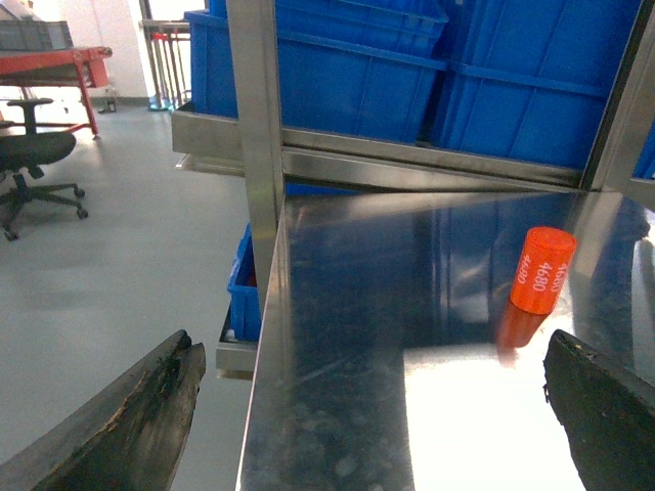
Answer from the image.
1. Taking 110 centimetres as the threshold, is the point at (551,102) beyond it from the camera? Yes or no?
No
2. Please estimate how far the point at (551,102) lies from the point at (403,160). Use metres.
0.291
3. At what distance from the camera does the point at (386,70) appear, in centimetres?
76.2
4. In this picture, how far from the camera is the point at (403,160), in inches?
30.0
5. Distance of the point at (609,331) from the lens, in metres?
0.418
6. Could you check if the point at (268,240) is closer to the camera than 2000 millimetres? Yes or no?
Yes
